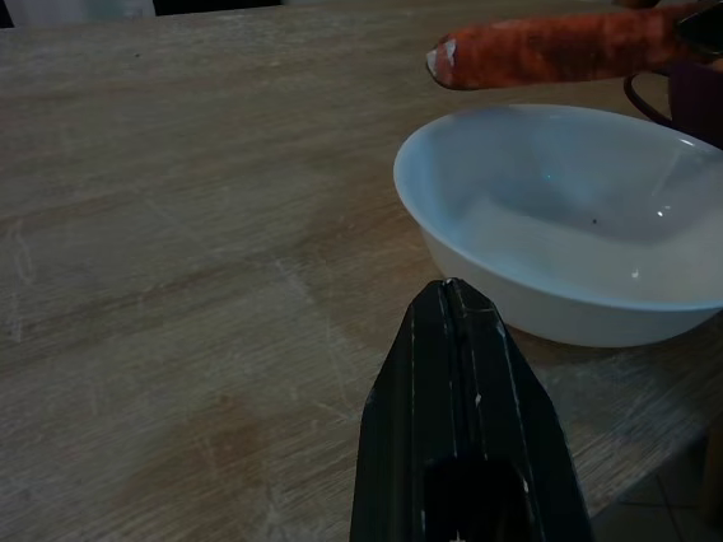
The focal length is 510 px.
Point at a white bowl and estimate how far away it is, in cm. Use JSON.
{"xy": [609, 230], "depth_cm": 25.9}
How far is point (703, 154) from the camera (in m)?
0.24
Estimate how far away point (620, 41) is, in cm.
21.0
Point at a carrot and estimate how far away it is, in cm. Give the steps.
Pixel: (583, 46)
Edges: (427, 61), (676, 38)
Size in pixels = √((676 - 427)² + (61 - 38)²) = 250 px
Actual size ≈ 10.8 cm
Distance from the camera = focal length × actual size / size in pixels = 510 × 10.8 / 250 = 22.0 cm
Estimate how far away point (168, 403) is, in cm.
17.1
